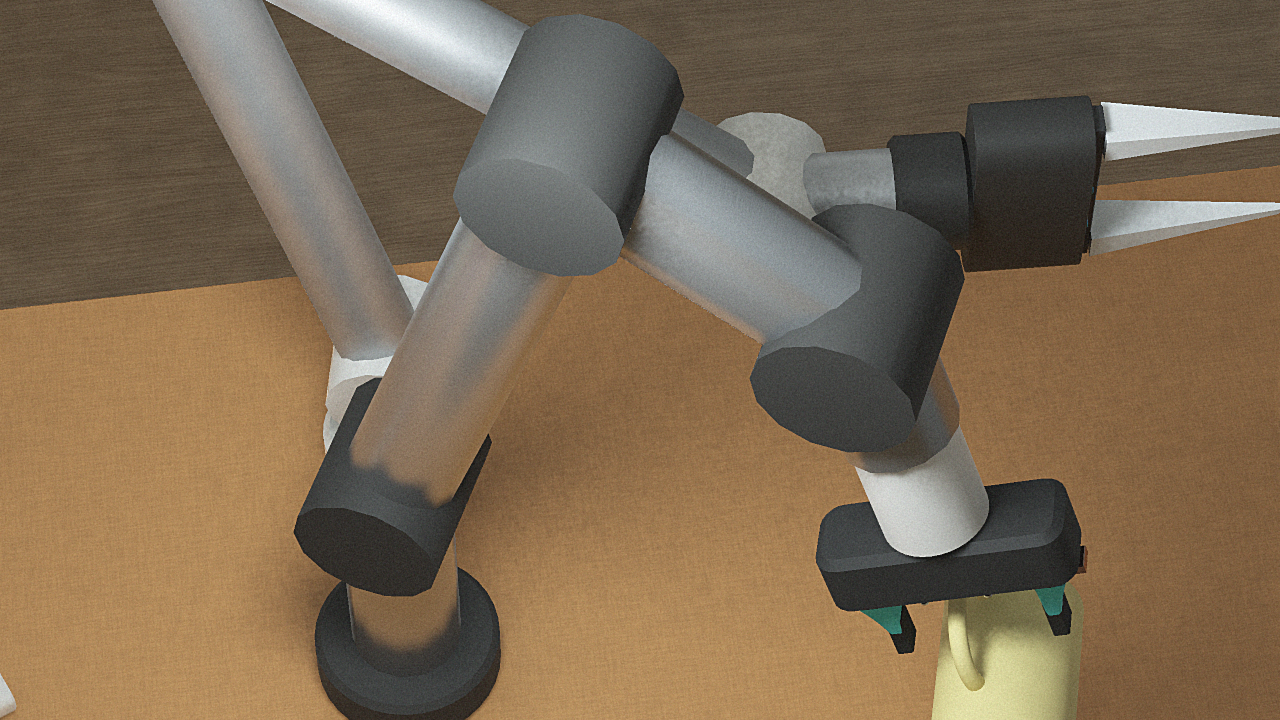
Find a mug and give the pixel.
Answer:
(1007, 659)

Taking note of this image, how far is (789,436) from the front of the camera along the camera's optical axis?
2.17m

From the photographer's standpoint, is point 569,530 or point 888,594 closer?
point 888,594

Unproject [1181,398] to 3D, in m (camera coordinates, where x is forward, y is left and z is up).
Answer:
(2.192, -0.340, -0.024)

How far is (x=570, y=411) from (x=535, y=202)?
60.2 cm

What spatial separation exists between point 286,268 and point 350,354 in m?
0.98

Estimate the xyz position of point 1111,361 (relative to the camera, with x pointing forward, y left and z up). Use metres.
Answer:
(2.208, -0.298, -0.001)

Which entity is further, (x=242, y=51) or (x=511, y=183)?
(x=242, y=51)

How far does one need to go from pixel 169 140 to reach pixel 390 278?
1.12 meters

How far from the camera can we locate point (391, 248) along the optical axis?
9.888ft

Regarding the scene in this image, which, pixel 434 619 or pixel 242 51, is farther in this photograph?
pixel 434 619

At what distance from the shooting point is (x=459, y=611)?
6.684ft

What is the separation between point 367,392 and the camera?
192.2 cm

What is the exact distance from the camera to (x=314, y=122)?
1893mm

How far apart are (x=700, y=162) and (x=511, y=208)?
9.5cm

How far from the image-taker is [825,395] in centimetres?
167.7

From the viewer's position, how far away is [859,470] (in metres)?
1.75

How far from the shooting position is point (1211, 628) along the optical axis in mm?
2096
